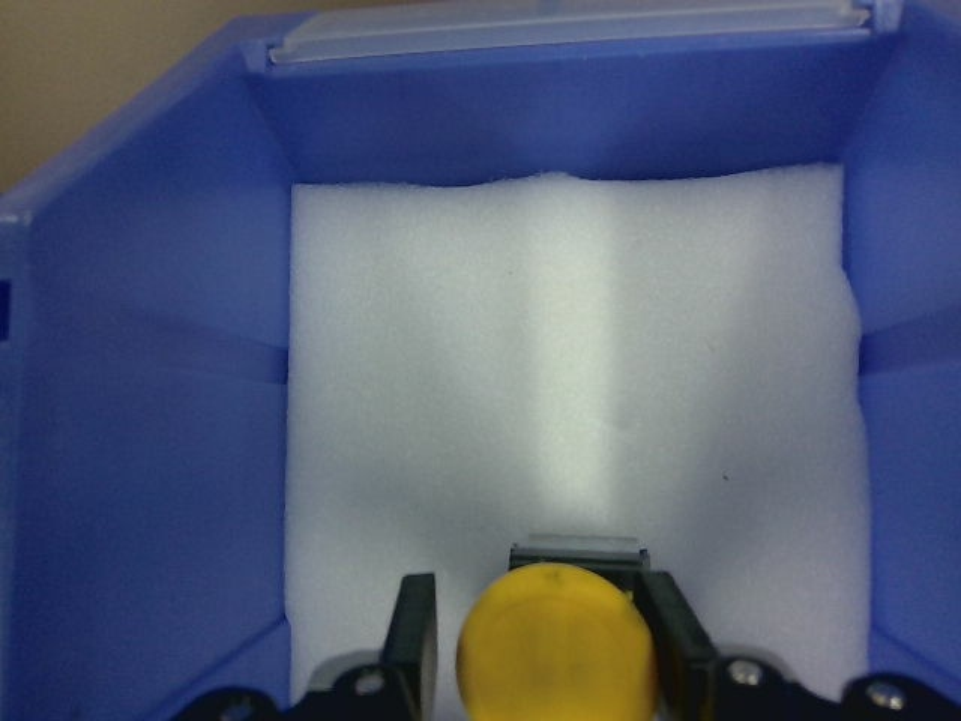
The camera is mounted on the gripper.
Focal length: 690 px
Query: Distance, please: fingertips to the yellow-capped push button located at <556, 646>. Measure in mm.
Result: About 10 millimetres straight-line.
